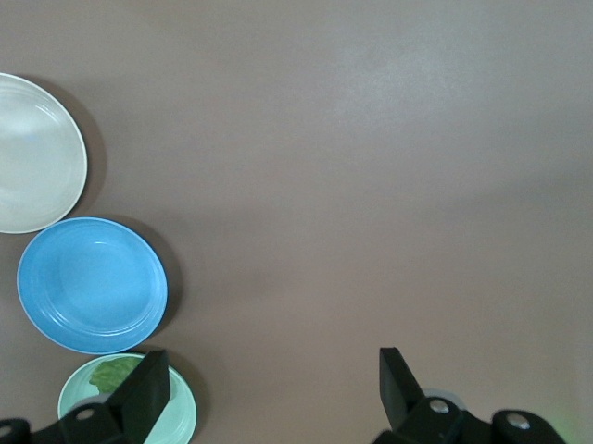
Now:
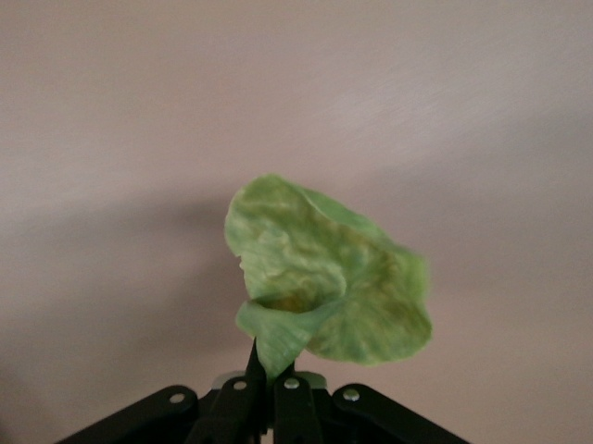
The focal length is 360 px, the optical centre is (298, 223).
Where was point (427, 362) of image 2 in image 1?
[398, 191]
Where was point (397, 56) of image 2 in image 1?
[373, 26]
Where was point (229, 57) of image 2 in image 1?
[288, 30]
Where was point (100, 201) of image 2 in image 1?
[222, 110]
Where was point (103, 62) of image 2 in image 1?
[222, 35]
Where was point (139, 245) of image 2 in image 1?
[243, 134]
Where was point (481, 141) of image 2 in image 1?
[418, 68]
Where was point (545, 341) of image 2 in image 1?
[459, 176]
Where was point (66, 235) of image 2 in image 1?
[203, 131]
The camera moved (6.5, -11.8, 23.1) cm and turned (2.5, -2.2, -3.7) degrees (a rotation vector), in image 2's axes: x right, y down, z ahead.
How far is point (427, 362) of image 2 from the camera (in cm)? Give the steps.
Same point in image 1: (398, 191)
Lens distortion: small
Without the rotation = (398, 191) rotated by (-2.5, 2.2, 3.7) degrees = (414, 214)
Shift in y = 214 - 362 = -148 px
Pixels from centre = 214 - 223 = -9 px
Depth = (focal length × move down - pixels from centre × move ahead) / shift = (360 × (-11.8) - (-9) × 23.1) / (-148) = (-4248 - (-207.9)) / (-148) = -4040.1 / (-148) = 27.3 cm
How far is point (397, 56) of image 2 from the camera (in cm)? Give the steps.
Same point in image 1: (373, 26)
Lens distortion: small
Without the rotation = (373, 26) rotated by (-2.5, 2.2, 3.7) degrees = (398, 50)
Shift in y = 50 - 56 = -6 px, too small to triangulate
Depth by eye ≈ 23.4 cm
